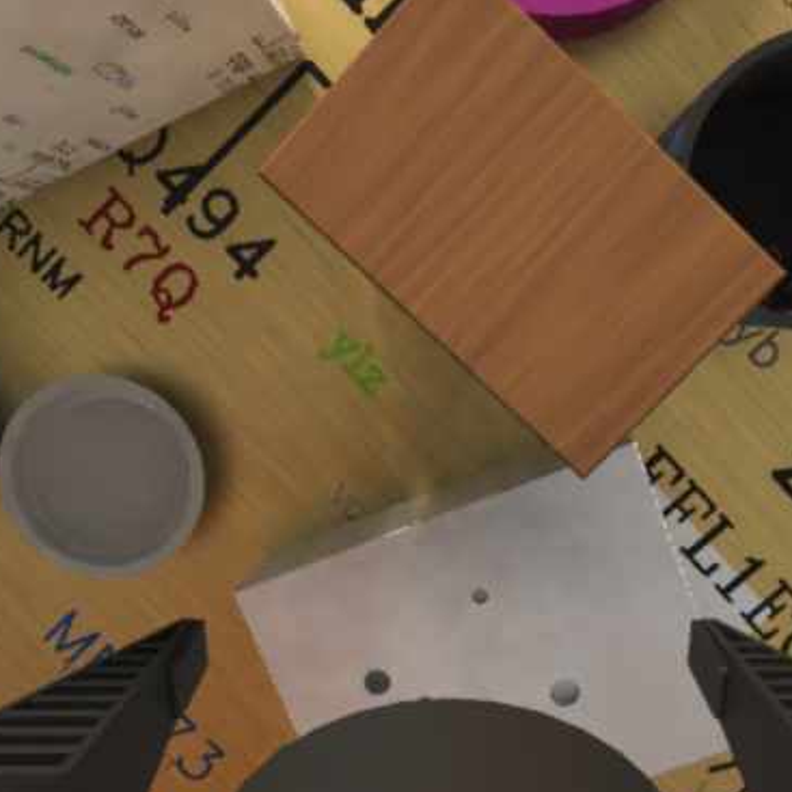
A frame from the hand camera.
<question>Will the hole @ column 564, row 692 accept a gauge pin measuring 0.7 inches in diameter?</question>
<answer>no</answer>
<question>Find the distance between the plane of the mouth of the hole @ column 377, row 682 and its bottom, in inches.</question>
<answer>0.4 inches</answer>
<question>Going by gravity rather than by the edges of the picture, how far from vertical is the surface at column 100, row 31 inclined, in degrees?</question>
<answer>0°</answer>
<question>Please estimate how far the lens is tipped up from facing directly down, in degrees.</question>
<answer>8°</answer>
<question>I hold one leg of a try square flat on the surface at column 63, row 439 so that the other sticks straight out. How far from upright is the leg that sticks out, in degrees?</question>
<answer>1°</answer>
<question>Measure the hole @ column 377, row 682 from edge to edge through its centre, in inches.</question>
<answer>0.3 inches</answer>
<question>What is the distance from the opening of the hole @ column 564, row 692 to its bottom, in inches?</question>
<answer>0.2 inches</answer>
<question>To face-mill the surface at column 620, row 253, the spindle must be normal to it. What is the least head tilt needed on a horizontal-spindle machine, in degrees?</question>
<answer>90°</answer>
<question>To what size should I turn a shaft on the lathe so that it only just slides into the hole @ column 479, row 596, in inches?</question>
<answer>0.2 inches</answer>
